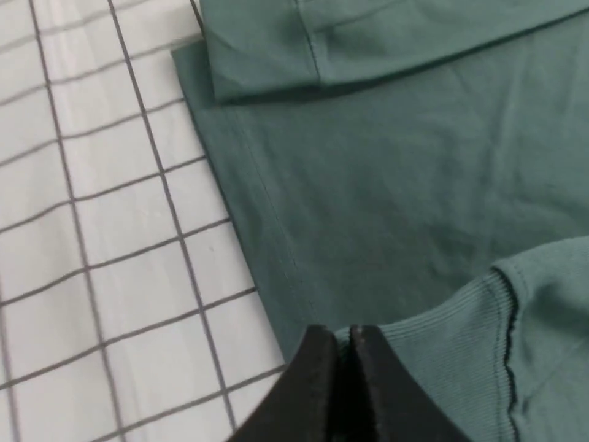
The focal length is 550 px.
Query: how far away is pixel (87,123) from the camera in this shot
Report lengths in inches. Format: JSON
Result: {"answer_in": 13.2}
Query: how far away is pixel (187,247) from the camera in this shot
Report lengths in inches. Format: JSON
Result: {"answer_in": 11.6}
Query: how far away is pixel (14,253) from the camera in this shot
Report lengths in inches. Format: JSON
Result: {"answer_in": 12.0}
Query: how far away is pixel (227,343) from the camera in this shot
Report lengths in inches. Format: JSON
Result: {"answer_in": 10.6}
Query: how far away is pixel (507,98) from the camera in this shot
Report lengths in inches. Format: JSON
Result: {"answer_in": 11.7}
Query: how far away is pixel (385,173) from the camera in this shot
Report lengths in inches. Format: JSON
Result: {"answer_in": 11.4}
